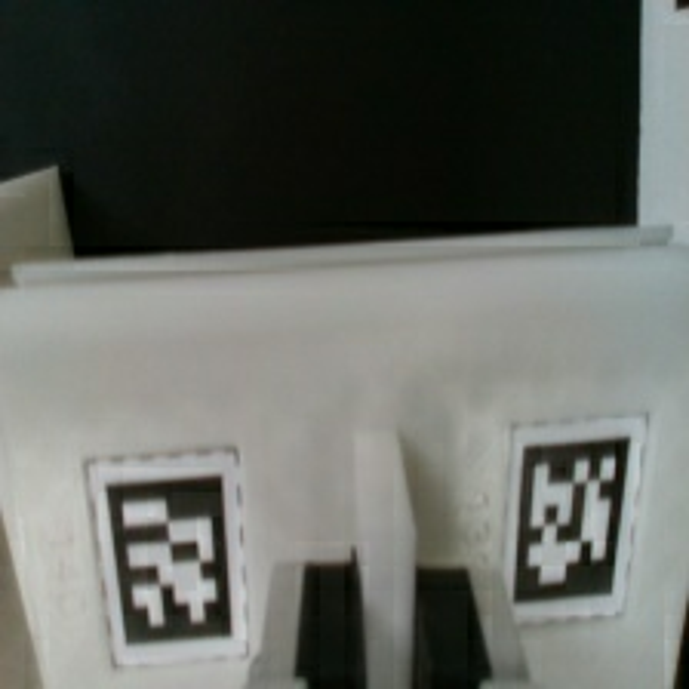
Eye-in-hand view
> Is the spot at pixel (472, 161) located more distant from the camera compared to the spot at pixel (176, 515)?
yes
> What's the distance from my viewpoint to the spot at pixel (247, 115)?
approx. 13.4 cm
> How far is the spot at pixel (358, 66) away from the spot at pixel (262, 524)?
approx. 7.4 cm
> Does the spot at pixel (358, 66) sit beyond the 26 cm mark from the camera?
no
